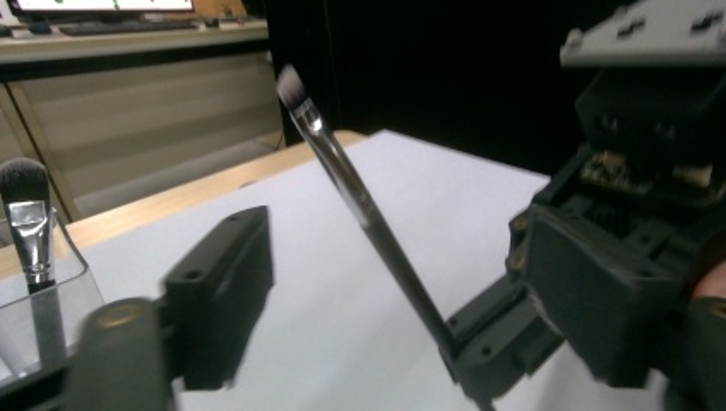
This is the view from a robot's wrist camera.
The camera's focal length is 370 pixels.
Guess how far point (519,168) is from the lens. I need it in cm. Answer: 100.6
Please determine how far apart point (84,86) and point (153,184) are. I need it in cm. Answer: 42.4
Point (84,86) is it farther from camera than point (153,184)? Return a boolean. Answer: false
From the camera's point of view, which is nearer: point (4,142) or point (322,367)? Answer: point (322,367)
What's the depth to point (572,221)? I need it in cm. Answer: 8.6
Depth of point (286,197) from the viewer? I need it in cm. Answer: 43.3
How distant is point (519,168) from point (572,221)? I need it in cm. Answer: 100.0
